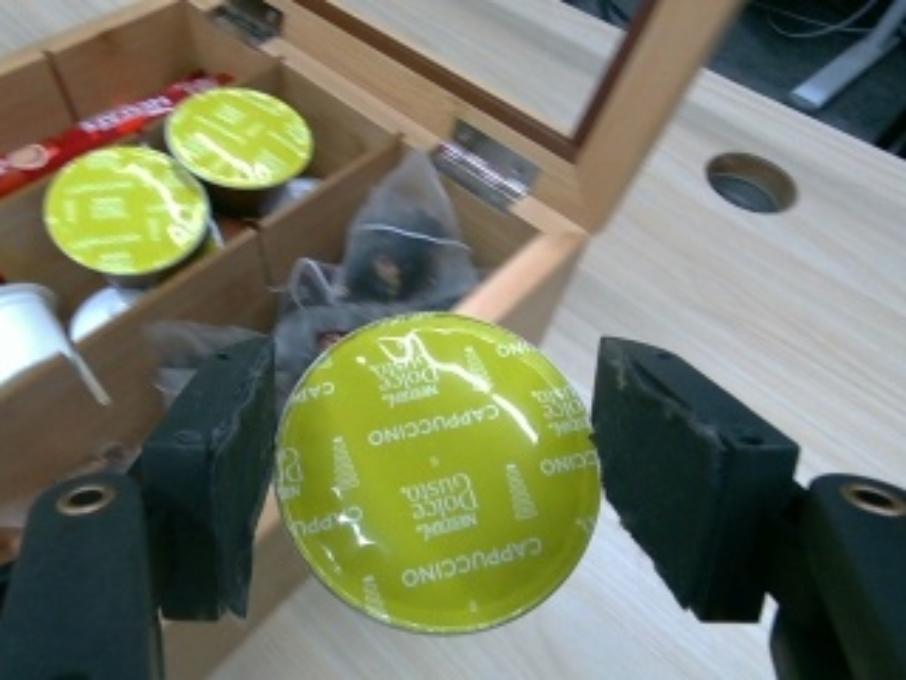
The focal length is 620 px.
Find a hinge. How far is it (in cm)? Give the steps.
Position in the image: (477, 162)
Opposite edges: (443, 141), (525, 192)
Span in the image = √((525 − 443)² + (192 − 141)²) = 97 px
Real span ≈ 3.7 cm
Distance = focal length × real span ÷ span in the image = 620 × 3.7 ÷ 97 = 23.6 cm
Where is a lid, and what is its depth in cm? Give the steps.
Position in the image: (437, 480)
Opposite edges: (278, 471), (598, 471)
Span in the image = 598 − 278 = 320 px
Real span ≈ 4.3 cm
Distance = focal length × real span ÷ span in the image = 620 × 4.3 ÷ 320 = 8.3 cm
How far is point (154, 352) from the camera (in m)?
0.198
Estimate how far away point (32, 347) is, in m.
0.209
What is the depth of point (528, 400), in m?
0.085
